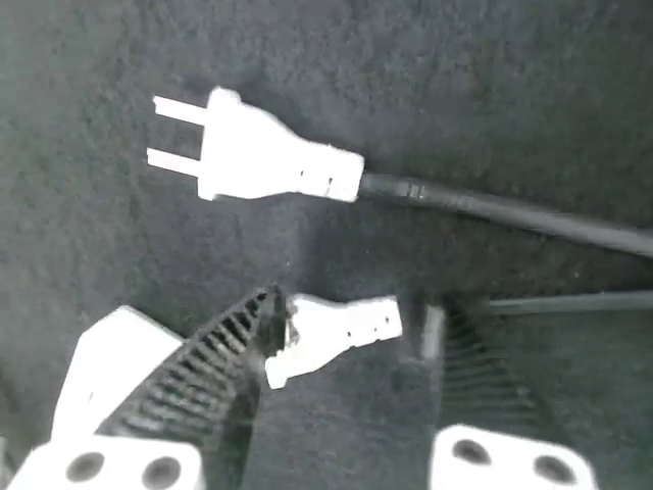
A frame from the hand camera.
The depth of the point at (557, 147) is 11 cm.
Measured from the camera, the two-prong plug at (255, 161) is 12 cm away.
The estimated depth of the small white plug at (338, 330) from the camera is 13 cm.
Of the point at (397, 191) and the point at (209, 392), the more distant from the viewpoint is the point at (397, 191).
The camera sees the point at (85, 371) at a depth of 16 cm.
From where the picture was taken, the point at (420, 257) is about 13 cm away.
